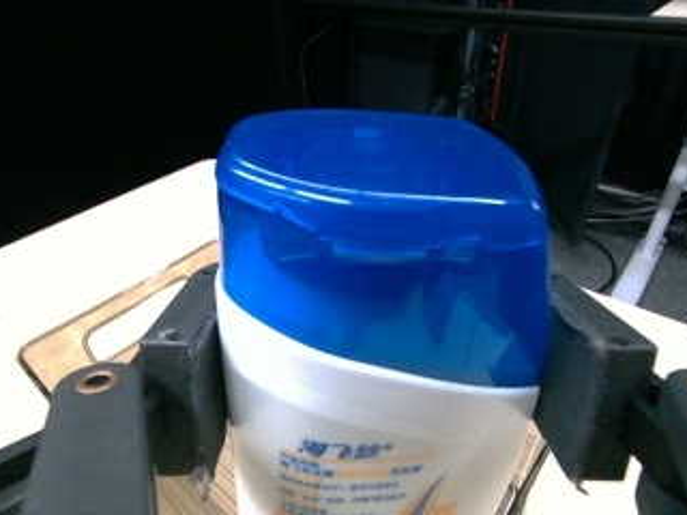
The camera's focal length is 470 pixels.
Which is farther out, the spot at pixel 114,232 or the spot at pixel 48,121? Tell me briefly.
Farther: the spot at pixel 48,121

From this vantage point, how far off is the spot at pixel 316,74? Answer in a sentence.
I'd say 1279 millimeters.

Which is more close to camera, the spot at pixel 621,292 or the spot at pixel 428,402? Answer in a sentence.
The spot at pixel 428,402 sits closer.

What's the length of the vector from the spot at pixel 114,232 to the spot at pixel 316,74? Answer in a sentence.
That's roughly 925 millimeters.

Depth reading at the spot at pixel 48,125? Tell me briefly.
Maybe 769 millimeters.

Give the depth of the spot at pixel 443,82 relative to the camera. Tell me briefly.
Roughly 1430 millimeters from the viewpoint.

